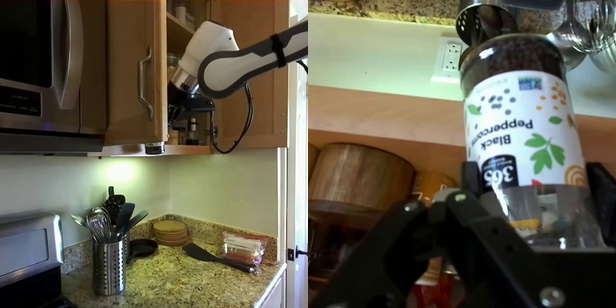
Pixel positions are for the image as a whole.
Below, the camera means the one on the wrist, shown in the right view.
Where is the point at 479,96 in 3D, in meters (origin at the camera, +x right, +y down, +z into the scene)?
(0.009, -0.031, 0.166)

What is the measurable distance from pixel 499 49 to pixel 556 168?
7.2cm

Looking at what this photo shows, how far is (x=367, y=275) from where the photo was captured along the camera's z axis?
8.4 centimetres

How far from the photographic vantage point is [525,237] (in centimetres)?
13.2

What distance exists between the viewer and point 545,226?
133 millimetres

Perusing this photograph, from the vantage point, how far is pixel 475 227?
0.097 m

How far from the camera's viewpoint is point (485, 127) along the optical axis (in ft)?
0.516

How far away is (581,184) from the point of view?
0.144m

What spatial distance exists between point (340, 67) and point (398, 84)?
13.1 centimetres

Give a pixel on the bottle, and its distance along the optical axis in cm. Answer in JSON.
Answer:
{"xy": [527, 128], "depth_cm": 14.7}

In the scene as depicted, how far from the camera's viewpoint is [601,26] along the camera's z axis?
48.9 cm

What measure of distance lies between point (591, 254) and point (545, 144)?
62mm

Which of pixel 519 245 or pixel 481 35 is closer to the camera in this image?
pixel 519 245

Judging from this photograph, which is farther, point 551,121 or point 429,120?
point 429,120

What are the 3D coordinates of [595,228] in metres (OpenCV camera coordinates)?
(0.060, 0.033, 0.138)

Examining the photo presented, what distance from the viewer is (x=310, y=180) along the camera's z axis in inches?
12.18

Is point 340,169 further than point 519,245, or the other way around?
point 340,169
